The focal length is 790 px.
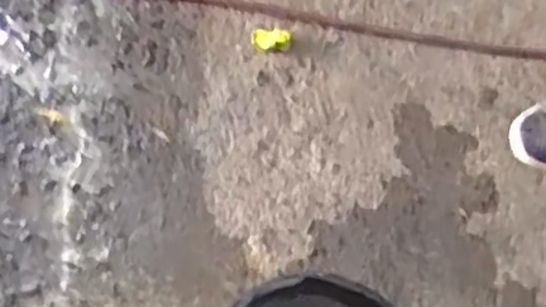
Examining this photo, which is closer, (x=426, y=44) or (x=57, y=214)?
(x=57, y=214)

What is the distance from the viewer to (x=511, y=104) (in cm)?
120.9

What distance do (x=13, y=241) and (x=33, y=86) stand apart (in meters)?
0.232

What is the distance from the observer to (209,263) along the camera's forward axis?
110.3 centimetres

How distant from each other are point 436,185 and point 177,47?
1.436 feet

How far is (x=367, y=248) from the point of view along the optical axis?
3.663ft

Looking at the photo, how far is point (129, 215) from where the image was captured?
110.9 centimetres

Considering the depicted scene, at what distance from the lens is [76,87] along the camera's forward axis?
3.875 feet

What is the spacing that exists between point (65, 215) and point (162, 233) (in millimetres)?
141

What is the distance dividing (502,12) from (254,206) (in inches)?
19.90

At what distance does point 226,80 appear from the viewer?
3.911ft

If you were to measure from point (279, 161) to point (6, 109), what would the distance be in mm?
406

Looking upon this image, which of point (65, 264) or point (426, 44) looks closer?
point (65, 264)

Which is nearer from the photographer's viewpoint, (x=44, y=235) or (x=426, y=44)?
(x=44, y=235)

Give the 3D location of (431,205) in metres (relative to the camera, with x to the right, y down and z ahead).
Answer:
(0.231, 0.076, 1.172)

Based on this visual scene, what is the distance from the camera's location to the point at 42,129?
1.142 m

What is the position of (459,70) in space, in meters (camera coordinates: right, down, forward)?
(0.287, -0.129, 1.241)

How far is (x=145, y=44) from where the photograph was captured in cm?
121.4

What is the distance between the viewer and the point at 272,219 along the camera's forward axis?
1134mm

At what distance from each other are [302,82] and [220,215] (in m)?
0.239

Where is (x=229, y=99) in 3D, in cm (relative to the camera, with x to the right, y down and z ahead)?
(-6.6, -8.2, 119.3)
